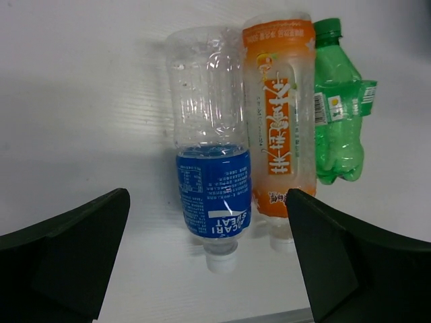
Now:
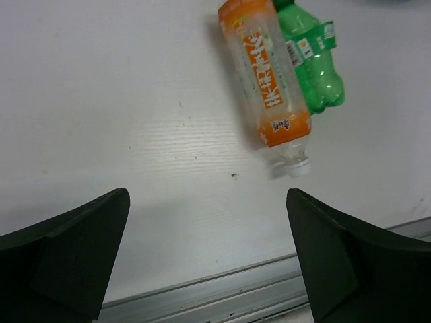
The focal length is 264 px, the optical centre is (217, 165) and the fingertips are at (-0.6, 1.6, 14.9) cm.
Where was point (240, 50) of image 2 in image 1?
[258, 92]
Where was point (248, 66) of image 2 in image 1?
[262, 117]
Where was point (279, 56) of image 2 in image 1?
[303, 116]
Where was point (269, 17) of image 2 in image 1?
[305, 63]
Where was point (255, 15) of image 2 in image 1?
[289, 57]
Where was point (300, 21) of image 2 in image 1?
[339, 71]
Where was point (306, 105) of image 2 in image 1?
[316, 179]
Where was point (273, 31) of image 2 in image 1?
[304, 83]
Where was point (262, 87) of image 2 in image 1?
[271, 147]
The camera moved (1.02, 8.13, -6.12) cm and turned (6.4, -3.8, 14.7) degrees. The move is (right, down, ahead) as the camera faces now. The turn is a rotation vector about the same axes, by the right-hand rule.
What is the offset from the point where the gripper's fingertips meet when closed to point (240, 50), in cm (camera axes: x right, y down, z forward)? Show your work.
In image 1: (258, 92)
Lens distortion: small
With the camera's turn undone = (258, 92) rotated by (-6.4, 3.8, -14.7) degrees = (259, 112)
Shift in y = 112 - 50 = 62 px
Pixels from centre = 112 - 165 = -53 px
Depth = (focal length * move down - pixels from centre * move ahead) / shift = (264 * 8.13 - (-53) * (-6.12)) / 62 = (2146.32 - 324.36) / 62 = 1821.96 / 62 = 29.4 cm
Right of the camera: about 2.6 cm
Down from the camera: about -13.0 cm
From the fingertips = (right, down, depth) - fingertips = (2.6, -13.0, 29.4) - (-0.6, 1.6, 14.9) = (3.2, -14.6, 14.5) cm
Would closing now pinch that exact spot? no
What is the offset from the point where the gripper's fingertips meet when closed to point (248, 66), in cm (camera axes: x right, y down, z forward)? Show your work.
In image 1: (262, 117)
Lens distortion: small
With the camera's turn undone = (262, 117) rotated by (-6.4, 3.8, -14.7) degrees = (269, 134)
Shift in y = 134 - 66 = 68 px
Pixels from centre = 134 - 165 = -31 px
Depth = (focal length * move down - pixels from centre * move ahead) / shift = (264 * 8.13 - (-31) * (-6.12)) / 68 = (2146.32 - 189.72) / 68 = 1956.6 / 68 = 28.8 cm
Right of the camera = (x - centre x) * depth / focal length = (248 - 217) * 28.8 / 264 = 3.4 cm
Down from the camera = (y - centre y) * depth / focal length = (66 - 165) * 28.8 / 264 = -10.8 cm
From the fingertips = (right, down, depth) - fingertips = (3.4, -10.8, 28.8) - (-0.6, 1.6, 14.9) = (4.0, -12.4, 13.9) cm
Would closing now pinch that exact spot? no
